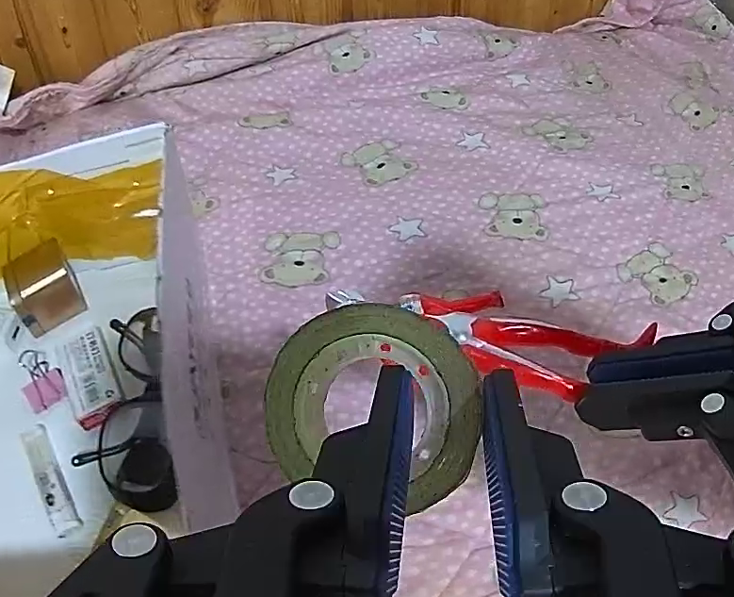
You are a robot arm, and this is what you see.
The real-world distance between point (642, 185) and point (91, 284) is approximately 487 mm.
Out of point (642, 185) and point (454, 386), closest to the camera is point (454, 386).
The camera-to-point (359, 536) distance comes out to 79 mm.
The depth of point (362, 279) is 430 mm.
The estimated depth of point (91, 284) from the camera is 433 mm.
